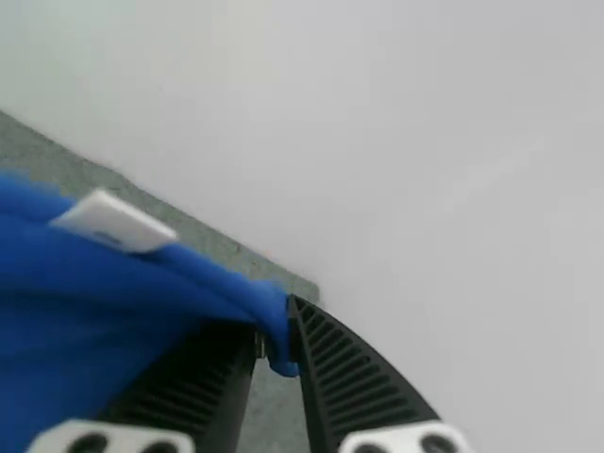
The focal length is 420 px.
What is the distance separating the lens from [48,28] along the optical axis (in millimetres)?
433

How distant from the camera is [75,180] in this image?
19.71 inches

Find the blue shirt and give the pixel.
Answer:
[85,312]

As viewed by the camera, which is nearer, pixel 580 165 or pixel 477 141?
pixel 580 165

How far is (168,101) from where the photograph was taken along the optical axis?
0.508 metres

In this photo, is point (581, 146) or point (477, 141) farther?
point (477, 141)

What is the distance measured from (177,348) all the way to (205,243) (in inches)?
20.26

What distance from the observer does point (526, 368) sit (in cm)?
46.4

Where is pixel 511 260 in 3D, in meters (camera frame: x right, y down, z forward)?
(0.244, 0.041, 0.524)

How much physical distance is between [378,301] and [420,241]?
113mm

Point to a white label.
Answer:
(113, 221)

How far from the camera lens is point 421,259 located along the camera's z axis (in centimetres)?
62.6

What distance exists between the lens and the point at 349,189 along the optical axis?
0.638 meters

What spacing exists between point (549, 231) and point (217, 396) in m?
0.512

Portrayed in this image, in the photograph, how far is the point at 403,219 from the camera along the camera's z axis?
2.188 ft

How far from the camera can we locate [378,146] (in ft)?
1.906

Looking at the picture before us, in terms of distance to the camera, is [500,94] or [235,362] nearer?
[235,362]

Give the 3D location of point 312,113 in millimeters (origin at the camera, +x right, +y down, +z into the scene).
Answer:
(1, -143, 537)

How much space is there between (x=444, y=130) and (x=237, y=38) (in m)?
0.288
